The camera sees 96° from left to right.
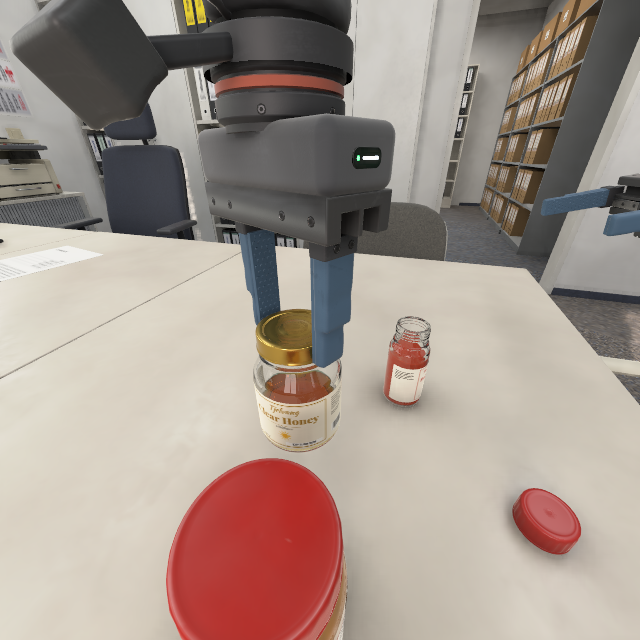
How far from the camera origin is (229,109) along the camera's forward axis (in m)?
0.124

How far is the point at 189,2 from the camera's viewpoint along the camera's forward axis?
176.8 cm

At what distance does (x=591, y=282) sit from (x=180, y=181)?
9.416ft

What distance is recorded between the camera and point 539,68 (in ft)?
11.203

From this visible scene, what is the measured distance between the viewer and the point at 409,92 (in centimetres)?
162.4

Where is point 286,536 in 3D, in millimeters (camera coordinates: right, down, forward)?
(-14, 91, 120)

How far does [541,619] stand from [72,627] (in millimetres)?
292

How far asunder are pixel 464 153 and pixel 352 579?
23.306 feet

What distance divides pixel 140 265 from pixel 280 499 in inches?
31.77

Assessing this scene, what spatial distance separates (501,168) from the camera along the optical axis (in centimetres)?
440.4

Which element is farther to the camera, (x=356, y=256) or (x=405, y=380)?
(x=356, y=256)

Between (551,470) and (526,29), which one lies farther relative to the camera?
(526,29)

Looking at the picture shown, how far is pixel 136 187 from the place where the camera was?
1.528 metres

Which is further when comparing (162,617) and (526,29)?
(526,29)

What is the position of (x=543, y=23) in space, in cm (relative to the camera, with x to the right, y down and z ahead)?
(358.0, -475.0, 457.6)

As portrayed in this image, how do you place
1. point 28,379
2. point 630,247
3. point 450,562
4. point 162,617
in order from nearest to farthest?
point 162,617, point 450,562, point 28,379, point 630,247

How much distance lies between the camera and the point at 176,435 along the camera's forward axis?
297mm

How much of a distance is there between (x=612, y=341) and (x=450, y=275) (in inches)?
69.44

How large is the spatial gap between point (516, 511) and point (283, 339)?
228mm

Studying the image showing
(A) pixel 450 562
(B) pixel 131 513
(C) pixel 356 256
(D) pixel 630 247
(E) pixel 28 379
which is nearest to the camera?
(A) pixel 450 562

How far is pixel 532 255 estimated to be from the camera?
3.107 metres

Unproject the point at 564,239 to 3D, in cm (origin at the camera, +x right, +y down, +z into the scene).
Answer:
(179.5, -59.1, 209.7)

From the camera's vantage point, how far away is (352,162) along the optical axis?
0.115 meters
